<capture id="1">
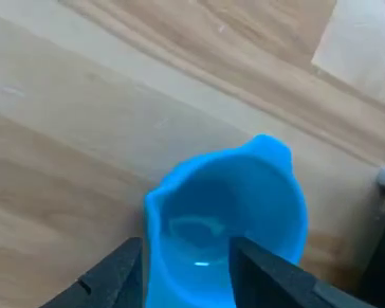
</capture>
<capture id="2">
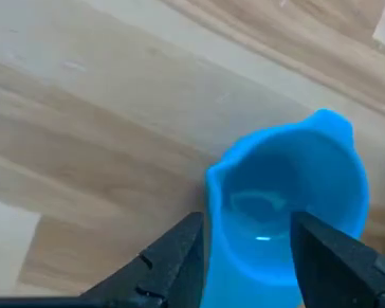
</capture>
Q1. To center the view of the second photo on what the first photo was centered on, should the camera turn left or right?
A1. right

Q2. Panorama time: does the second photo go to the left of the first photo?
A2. yes

